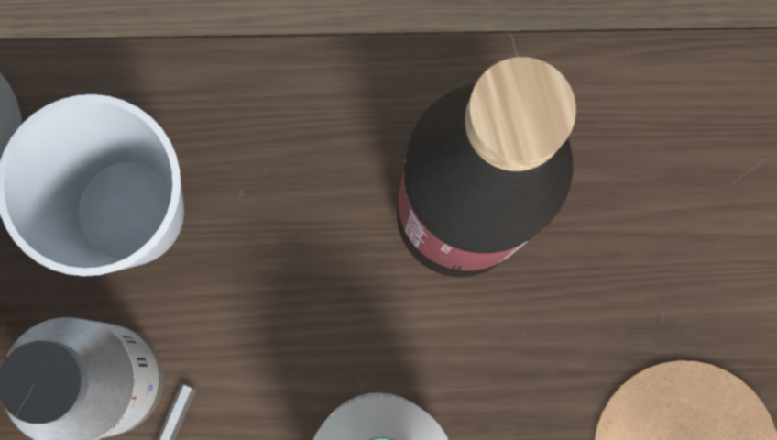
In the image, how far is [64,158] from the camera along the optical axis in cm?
53.2

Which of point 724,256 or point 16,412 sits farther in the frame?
point 724,256

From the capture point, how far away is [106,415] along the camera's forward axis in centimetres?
47.0

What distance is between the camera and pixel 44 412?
43.9 cm

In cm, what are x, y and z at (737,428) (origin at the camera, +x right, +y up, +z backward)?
(16.0, -9.6, -55.9)

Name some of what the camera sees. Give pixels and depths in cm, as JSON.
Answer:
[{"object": "cup", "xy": [91, 186], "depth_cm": 56.8}]

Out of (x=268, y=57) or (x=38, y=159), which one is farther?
(x=268, y=57)

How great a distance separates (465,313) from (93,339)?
7.03 inches

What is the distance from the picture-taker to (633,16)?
51.58 inches

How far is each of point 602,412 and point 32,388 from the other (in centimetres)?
25.8

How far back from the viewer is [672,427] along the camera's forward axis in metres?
0.559

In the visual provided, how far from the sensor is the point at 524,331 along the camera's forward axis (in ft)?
1.860

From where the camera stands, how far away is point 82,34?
129.6 cm

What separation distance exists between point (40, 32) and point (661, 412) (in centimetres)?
93.3

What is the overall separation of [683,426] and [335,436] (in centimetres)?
18.2

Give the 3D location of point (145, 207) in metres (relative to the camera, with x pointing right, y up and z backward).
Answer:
(-0.113, 0.006, -0.567)

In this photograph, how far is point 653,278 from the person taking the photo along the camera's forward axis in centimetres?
57.1

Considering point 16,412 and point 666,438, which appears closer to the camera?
point 16,412
